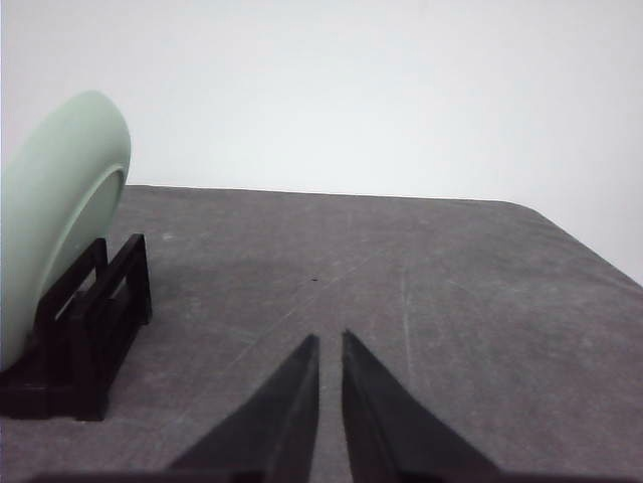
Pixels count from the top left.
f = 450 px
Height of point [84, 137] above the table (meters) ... 0.171
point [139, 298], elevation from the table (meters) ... 0.026
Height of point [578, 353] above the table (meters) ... 0.000
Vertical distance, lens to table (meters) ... 0.231
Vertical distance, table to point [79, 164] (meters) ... 0.158
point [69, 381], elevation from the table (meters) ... 0.021
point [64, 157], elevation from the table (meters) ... 0.164
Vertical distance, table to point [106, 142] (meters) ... 0.164
